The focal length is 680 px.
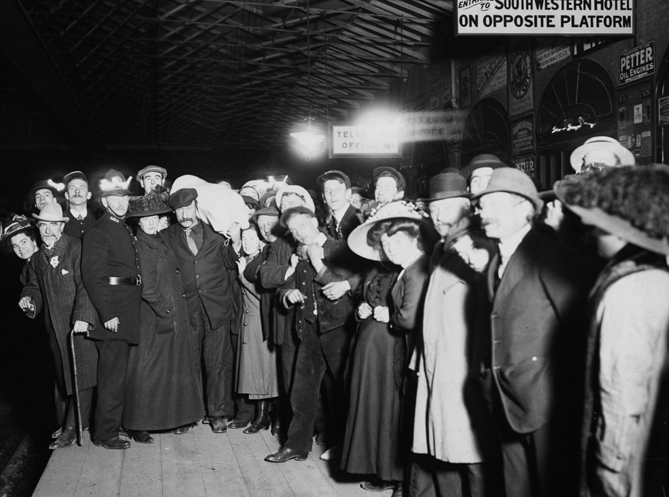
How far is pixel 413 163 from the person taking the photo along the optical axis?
560 inches

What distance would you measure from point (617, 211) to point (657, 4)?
5.72 m

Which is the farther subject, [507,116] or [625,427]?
[507,116]

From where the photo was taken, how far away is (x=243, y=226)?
18.1 ft

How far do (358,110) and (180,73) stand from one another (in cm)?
468

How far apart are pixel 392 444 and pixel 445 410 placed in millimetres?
747

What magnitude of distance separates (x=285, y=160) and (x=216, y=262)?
19246 mm

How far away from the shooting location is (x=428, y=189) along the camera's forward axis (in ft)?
12.6

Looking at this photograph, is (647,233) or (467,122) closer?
(647,233)

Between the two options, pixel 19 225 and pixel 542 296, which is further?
pixel 19 225

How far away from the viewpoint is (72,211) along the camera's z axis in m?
6.02

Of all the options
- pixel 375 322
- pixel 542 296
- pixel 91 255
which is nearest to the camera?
pixel 542 296

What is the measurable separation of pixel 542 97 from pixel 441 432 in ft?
22.9

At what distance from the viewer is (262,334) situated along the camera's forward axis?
5295 millimetres

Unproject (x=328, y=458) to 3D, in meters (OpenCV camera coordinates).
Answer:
(-0.04, 1.39, 4.47)

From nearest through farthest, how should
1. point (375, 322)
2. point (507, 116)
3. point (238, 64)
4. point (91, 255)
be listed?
point (375, 322)
point (91, 255)
point (507, 116)
point (238, 64)

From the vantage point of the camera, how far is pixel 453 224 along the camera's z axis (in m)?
3.45

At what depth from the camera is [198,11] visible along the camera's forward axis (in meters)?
11.8

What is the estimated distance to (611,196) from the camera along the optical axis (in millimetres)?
1855

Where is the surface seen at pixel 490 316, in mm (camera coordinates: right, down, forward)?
(613, 268, 2644)

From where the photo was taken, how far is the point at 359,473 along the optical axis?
387 cm

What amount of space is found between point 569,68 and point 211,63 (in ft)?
27.4

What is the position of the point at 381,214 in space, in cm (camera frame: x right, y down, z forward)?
(27, -20, 383)
